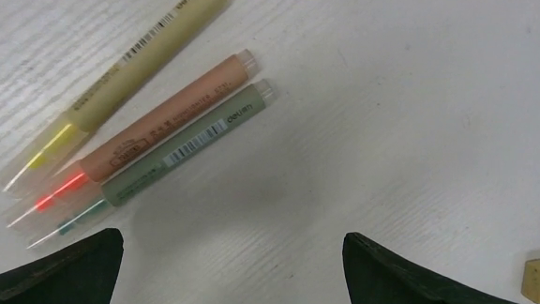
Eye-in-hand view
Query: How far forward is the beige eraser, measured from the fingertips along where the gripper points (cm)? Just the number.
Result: 1.4
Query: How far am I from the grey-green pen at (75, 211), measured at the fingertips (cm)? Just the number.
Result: 6.6
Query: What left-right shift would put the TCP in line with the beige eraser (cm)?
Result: right: 16.5
